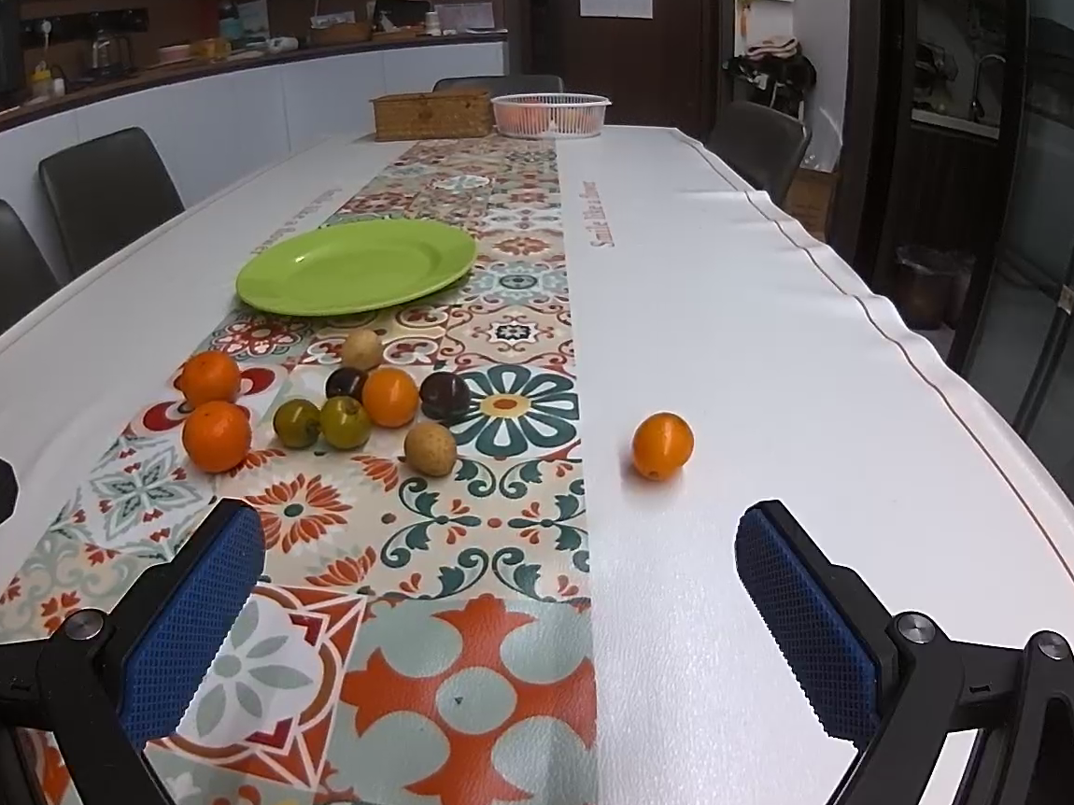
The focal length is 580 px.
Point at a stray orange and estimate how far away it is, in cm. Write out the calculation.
Position in the image: (666, 441)
Endpoints: (636, 469), (684, 421)
Size in pixels = sqrt((684 - 636)**2 + (469 - 421)**2) = 68 px
Actual size ~ 3.3 cm
Depth = focal length * actual size / size in pixels = 580 * 3.3 / 68 = 28.1 cm
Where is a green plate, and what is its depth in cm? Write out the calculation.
Position in the image: (360, 264)
Endpoints: (235, 286), (476, 246)
Size in pixels = sqrt((476 - 235)**2 + (286 - 246)**2) = 244 px
Actual size ~ 22.1 cm
Depth = focal length * actual size / size in pixels = 580 * 22.1 / 244 = 52.5 cm
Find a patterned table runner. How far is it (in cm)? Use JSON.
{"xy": [386, 732], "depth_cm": 16.3}
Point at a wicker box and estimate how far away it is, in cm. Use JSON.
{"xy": [458, 112], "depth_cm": 118.2}
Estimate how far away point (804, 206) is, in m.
1.886
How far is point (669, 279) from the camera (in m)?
0.496
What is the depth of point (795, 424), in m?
0.308
